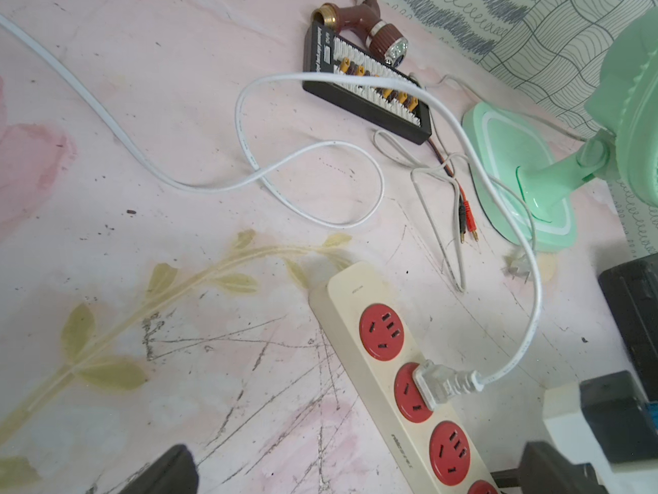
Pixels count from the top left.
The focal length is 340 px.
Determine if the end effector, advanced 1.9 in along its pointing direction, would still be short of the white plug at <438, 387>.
yes
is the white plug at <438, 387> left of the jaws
no
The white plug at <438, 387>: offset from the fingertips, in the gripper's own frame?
2.1 in right / 3.2 in down / 4.3 in forward
